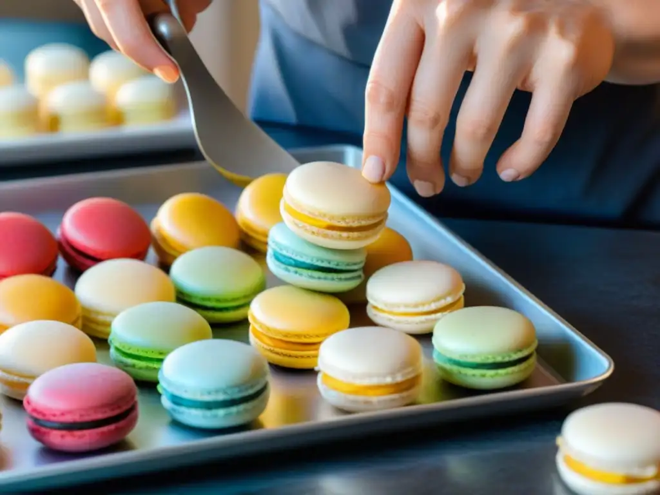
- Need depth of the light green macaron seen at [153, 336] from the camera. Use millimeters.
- 641 millimeters
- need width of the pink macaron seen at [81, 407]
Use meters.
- 0.043 meters
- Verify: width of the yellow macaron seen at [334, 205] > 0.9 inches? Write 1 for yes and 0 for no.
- 1
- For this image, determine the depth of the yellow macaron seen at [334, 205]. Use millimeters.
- 660 millimeters
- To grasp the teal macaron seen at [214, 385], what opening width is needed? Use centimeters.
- 4.5 centimeters
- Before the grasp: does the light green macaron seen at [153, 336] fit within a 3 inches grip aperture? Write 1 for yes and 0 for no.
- 1
